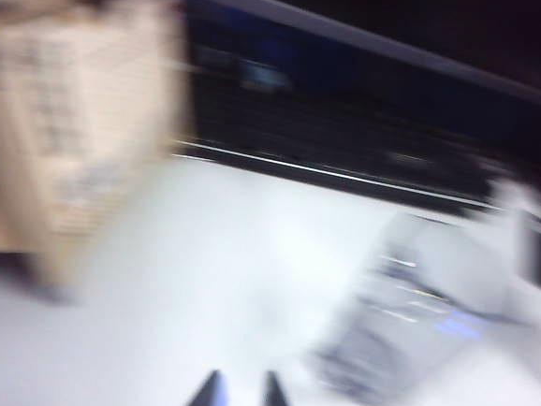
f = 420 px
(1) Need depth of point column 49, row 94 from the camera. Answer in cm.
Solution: 22.2 cm
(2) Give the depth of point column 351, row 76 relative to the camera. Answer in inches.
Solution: 23.2 in
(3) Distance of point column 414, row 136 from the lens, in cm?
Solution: 54.5 cm
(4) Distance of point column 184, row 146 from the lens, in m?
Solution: 0.407 m
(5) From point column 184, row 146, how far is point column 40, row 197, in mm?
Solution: 196 mm
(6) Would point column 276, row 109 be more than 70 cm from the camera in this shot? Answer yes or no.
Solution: no
